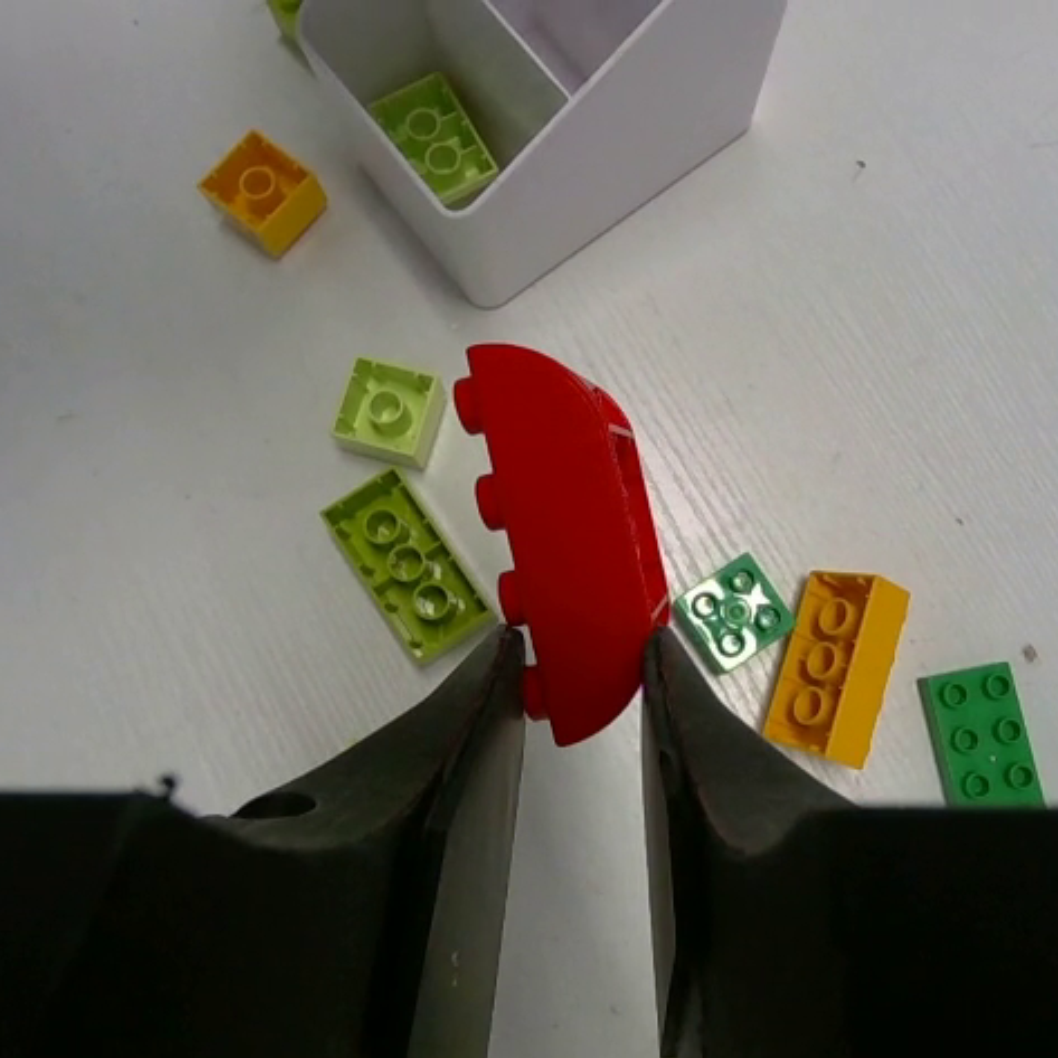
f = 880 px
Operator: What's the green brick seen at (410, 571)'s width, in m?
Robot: 0.032
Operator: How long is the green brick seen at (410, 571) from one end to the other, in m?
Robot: 0.067
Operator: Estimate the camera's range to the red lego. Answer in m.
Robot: 0.135
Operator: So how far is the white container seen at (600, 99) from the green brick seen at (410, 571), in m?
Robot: 0.169
